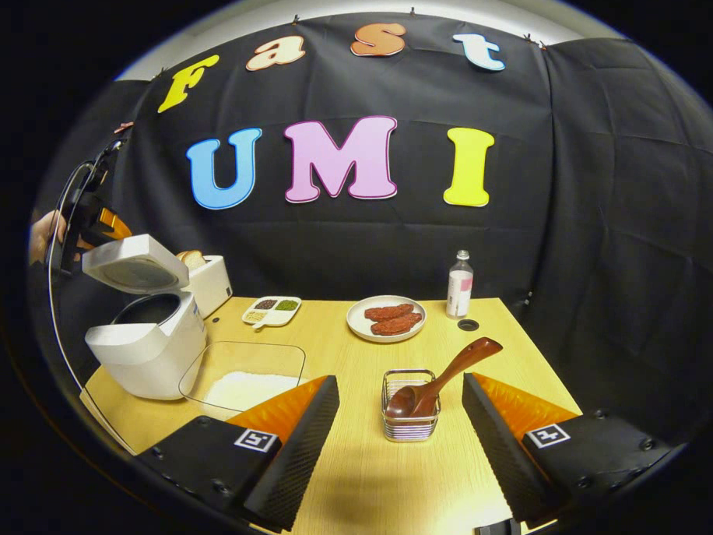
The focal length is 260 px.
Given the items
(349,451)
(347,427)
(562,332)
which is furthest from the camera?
(562,332)

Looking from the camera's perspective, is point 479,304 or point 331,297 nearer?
point 479,304

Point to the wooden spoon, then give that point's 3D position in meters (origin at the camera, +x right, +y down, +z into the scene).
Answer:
(444, 380), at (0.099, 0.154, 0.258)

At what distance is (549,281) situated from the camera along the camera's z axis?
28.91 inches

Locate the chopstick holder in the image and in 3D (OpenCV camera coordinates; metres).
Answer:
[409,434], at (0.061, 0.259, 0.266)

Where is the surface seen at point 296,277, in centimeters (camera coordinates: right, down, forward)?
(-21.7, 4.0, 87.7)

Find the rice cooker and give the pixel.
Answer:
(152, 325)

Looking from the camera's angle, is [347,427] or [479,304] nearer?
[347,427]

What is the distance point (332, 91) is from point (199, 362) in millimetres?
949

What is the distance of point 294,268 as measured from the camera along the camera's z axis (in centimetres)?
86.5

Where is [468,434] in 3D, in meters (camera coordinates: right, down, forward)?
(0.151, 0.286, 0.266)

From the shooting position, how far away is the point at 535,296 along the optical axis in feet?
2.635

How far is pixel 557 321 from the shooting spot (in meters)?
0.681

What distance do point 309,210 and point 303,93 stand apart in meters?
0.482

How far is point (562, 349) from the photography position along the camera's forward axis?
643 millimetres

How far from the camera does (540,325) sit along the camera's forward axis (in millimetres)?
766

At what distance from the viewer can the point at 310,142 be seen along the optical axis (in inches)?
28.01

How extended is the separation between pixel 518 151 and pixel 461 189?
0.959 ft

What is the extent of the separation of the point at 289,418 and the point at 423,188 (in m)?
0.785

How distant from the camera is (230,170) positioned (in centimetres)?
74.4
